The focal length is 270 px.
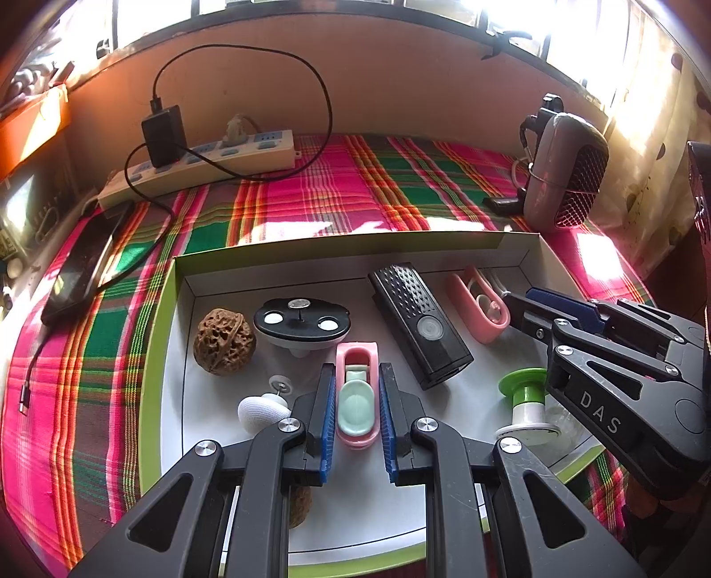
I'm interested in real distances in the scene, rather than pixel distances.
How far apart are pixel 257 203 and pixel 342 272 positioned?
0.119 meters

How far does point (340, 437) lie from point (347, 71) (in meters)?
0.409

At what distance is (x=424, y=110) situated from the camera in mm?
337

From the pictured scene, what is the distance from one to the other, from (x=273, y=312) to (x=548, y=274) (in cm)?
18.2

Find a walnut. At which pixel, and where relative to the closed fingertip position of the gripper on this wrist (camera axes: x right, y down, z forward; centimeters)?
(225, 340), offset (-5.7, -1.8, -2.1)

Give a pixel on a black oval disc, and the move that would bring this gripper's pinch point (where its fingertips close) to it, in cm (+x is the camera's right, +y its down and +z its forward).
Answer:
(303, 320), offset (-2.4, -2.6, -0.6)

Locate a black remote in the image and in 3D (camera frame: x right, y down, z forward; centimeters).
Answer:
[420,323], at (3.1, 1.0, 12.6)

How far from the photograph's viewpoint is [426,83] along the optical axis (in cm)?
29.9

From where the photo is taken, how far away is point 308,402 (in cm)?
9.2

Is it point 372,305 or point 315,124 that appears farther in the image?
point 315,124

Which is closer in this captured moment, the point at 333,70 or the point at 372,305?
the point at 372,305

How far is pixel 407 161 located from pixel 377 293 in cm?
23.9

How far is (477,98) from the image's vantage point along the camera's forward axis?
0.318m

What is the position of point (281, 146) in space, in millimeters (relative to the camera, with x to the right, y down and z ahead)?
(-78, -164, 248)

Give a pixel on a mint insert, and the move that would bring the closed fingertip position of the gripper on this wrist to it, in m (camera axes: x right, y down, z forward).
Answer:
(357, 400), offset (0.001, 0.004, -0.029)

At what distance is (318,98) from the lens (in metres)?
0.303

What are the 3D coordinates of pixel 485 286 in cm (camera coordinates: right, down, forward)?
(7.7, -1.0, 15.0)

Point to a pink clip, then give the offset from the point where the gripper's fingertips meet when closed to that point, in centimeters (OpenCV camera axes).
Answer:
[478, 303], offset (7.1, -3.4, 1.7)

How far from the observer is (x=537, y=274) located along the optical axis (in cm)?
17.1

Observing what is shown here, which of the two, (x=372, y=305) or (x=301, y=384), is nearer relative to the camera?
(x=301, y=384)

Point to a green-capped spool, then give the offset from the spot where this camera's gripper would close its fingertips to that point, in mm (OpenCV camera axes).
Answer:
(524, 396), offset (80, 10, -25)

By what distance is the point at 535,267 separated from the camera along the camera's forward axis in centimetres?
17.2

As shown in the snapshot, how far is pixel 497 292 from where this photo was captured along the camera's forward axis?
0.164 m
